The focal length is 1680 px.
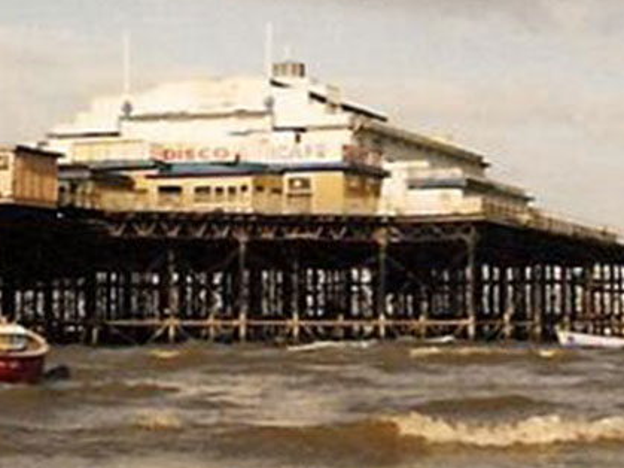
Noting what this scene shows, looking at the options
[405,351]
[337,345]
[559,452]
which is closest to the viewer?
[559,452]

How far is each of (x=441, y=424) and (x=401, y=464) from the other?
3.92m

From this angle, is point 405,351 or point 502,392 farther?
point 405,351

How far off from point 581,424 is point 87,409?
471 inches

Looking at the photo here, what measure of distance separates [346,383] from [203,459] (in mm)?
18669

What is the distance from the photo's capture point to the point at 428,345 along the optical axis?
75842 millimetres

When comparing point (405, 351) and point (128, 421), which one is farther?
point (405, 351)

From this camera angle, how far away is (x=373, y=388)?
42861 mm

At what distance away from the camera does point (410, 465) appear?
84.8 ft

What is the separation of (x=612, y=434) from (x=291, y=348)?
4679 centimetres

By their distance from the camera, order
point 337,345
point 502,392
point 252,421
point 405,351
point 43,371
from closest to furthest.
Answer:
point 252,421 → point 502,392 → point 43,371 → point 405,351 → point 337,345

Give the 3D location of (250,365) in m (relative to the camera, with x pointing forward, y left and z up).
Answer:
(56.37, 2.02, -4.40)

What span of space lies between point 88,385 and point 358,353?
2277cm

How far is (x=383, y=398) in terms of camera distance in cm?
3840

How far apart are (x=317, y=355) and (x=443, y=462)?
3855cm

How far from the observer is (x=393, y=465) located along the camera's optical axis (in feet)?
85.1

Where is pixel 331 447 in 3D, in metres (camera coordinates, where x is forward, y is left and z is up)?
(27.76, -0.32, -3.52)

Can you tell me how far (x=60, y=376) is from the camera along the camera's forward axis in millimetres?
49567

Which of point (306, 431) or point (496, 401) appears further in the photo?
point (496, 401)

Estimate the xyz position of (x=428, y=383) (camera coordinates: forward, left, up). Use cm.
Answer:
(4499, -312, -402)

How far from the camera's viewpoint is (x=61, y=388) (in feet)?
143

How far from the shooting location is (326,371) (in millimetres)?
51363

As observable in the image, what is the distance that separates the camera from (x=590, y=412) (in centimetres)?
3358
